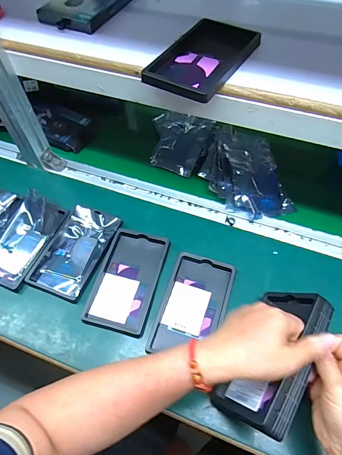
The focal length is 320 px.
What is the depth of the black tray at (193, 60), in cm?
41.7
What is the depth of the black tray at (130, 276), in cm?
49.3
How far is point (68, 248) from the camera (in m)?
0.52
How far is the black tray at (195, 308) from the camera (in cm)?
47.0
